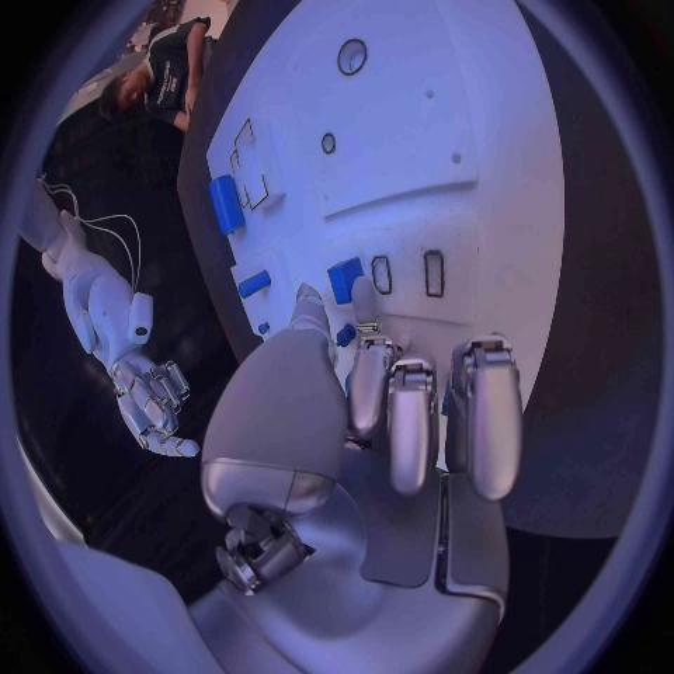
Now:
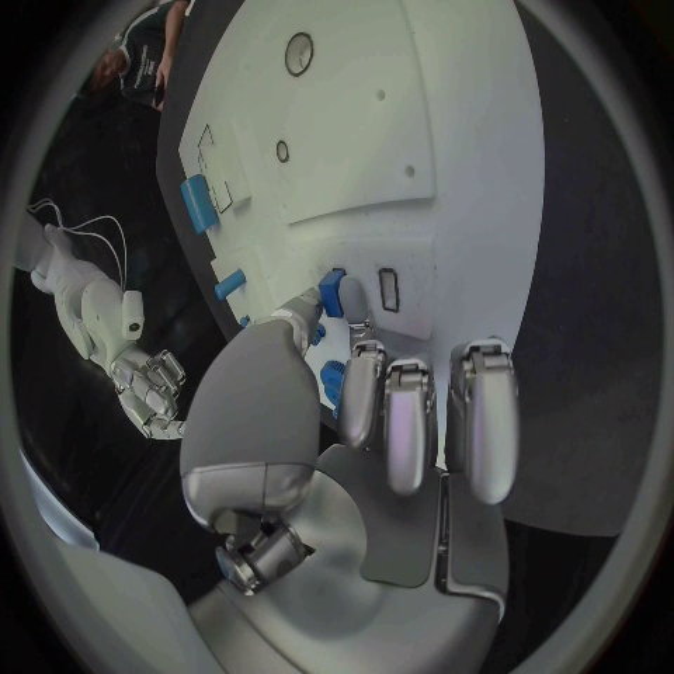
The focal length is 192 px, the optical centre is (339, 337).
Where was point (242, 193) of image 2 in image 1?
[277, 189]
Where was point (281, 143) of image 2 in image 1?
[328, 136]
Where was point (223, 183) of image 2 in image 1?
[260, 177]
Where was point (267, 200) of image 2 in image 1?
[305, 193]
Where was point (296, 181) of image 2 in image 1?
[342, 171]
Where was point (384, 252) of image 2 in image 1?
[430, 234]
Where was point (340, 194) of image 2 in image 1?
[388, 180]
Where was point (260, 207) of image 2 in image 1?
[296, 202]
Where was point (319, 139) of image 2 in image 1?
[369, 131]
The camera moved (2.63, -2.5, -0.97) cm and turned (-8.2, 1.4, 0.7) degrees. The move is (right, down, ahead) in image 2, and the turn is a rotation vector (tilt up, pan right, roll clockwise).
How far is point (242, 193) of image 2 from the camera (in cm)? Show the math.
Same point in image 1: (277, 189)
Lens distortion: too large to triangulate
Depth: about 13.9 cm
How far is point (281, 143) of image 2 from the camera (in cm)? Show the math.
Same point in image 1: (328, 136)
Lens distortion: too large to triangulate
Depth: about 9.9 cm
